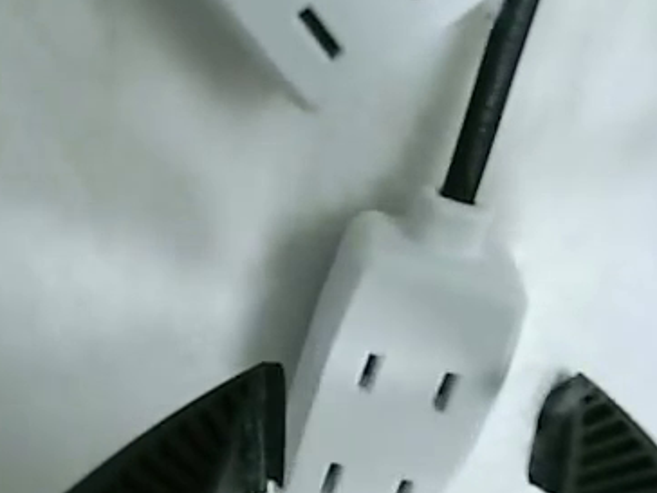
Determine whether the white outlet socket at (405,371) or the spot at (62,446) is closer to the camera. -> white outlet socket at (405,371)
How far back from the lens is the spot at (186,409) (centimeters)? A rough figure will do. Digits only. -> 12
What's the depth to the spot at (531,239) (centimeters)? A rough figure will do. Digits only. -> 14
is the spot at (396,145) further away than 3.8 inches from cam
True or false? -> True.
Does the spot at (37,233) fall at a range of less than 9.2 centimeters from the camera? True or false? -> False.
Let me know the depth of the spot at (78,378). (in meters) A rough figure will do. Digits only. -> 0.15
